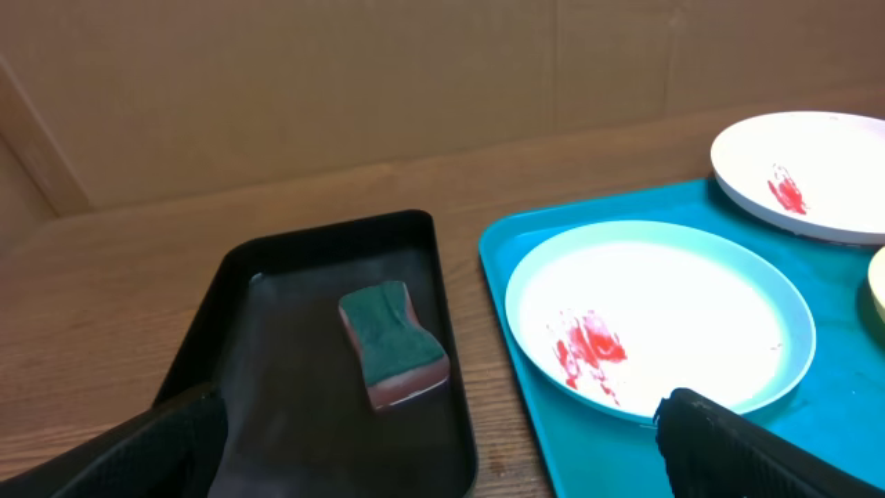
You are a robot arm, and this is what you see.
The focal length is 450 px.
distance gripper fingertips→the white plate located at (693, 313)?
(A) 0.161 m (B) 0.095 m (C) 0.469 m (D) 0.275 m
D
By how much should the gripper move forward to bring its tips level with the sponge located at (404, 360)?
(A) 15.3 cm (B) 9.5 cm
A
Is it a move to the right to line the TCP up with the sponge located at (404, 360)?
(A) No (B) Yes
A
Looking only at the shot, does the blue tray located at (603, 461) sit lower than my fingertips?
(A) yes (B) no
A
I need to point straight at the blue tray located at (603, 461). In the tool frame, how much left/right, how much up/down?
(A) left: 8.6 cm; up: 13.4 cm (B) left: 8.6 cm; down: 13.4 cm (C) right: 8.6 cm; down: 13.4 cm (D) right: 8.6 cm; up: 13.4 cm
C
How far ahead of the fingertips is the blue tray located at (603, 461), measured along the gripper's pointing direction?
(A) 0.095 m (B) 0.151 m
A
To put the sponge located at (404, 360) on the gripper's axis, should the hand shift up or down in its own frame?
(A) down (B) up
A
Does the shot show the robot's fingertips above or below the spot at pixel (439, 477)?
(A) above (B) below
A
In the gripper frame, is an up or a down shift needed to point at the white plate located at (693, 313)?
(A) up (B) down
B
